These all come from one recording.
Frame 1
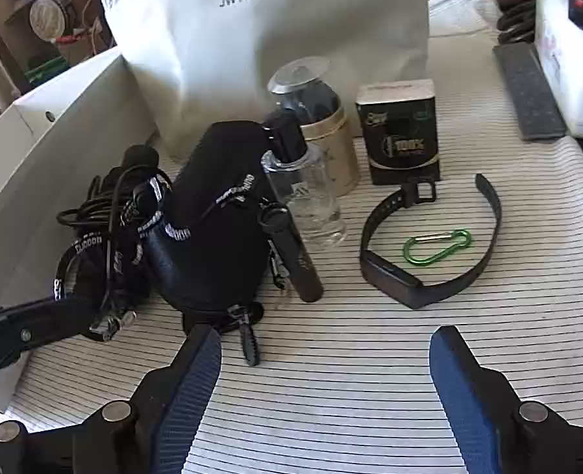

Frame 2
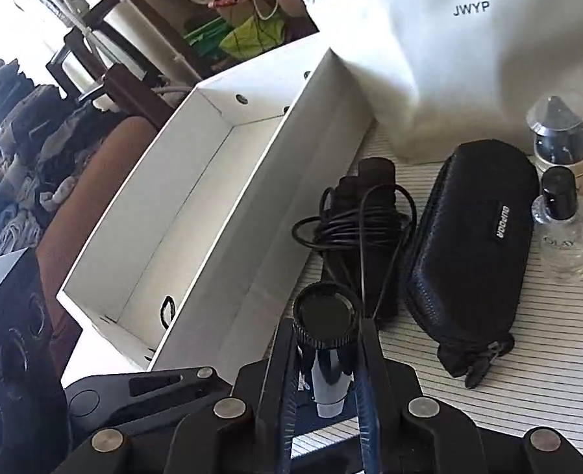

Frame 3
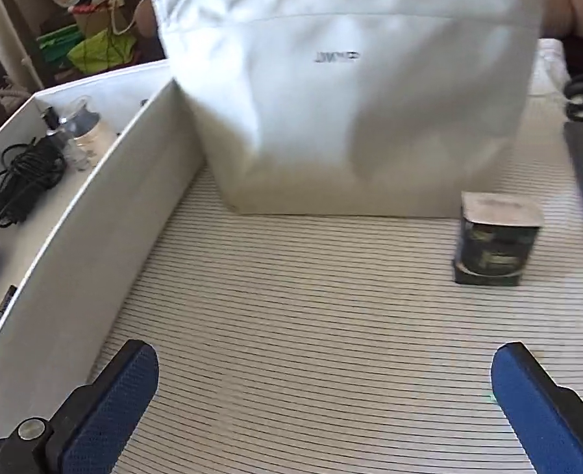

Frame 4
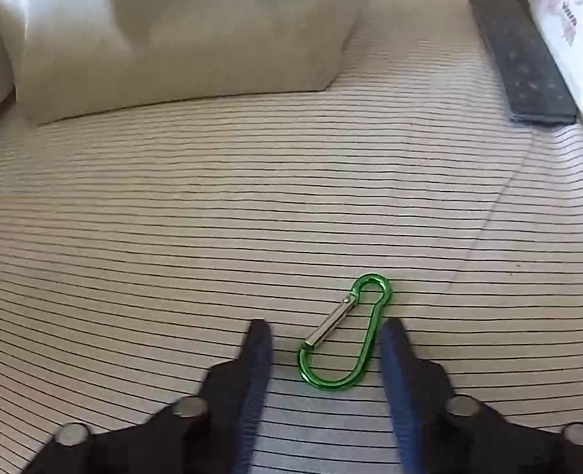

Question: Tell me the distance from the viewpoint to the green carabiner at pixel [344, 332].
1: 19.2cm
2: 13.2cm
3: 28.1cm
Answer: 2

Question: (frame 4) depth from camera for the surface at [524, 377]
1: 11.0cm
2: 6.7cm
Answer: 1

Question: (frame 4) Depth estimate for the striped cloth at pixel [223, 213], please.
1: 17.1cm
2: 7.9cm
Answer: 1

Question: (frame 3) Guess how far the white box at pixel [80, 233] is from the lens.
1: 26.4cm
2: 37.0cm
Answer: 1

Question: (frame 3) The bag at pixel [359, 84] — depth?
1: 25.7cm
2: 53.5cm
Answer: 1

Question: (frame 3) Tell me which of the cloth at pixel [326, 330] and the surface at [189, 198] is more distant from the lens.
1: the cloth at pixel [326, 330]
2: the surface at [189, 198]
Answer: 2

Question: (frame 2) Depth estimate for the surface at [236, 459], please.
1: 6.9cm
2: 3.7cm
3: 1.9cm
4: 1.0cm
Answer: 1

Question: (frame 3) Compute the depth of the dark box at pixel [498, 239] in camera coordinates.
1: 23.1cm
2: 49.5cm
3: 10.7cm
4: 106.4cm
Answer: 1

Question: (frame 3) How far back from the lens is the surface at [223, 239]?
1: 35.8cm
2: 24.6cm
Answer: 1

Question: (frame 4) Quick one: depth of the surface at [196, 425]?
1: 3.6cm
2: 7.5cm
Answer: 2

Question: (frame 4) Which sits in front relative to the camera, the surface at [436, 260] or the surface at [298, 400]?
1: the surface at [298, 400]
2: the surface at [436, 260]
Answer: 1

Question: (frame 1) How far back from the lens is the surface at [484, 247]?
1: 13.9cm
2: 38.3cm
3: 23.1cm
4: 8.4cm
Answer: 3

